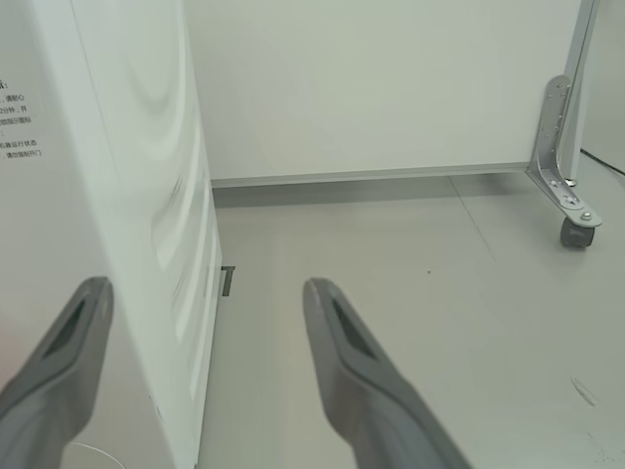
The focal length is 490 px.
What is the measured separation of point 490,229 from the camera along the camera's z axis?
3.037ft

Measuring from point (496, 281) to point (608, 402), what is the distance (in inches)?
8.85

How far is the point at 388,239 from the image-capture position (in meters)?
0.900

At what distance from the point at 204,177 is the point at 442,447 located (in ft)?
2.089

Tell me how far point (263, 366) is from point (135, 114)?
40.6cm

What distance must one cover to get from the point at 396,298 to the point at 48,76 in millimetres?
631

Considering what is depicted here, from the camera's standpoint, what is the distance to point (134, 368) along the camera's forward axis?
0.351m

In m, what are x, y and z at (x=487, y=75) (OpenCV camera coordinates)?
(0.269, -0.252, 0.861)

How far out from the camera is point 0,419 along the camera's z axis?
6.1 cm

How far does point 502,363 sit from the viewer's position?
0.675 metres

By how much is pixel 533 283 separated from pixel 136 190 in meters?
0.645

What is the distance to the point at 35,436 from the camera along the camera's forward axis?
0.199 ft

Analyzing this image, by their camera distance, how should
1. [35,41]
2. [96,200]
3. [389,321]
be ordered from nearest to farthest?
[35,41] → [96,200] → [389,321]

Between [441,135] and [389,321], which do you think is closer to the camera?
[389,321]

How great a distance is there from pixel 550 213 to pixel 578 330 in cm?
29.2

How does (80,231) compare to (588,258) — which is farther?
(588,258)

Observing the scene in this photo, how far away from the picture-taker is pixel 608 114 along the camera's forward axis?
1288 millimetres

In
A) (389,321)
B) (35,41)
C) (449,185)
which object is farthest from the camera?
(449,185)

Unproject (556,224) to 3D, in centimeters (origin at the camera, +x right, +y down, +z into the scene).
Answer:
(40.0, -1.7, 93.4)

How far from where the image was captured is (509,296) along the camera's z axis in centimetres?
78.2

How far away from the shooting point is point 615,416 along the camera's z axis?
61.3cm

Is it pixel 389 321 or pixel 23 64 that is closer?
pixel 23 64

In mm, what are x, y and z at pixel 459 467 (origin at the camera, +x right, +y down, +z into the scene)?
(19, 31, 70)
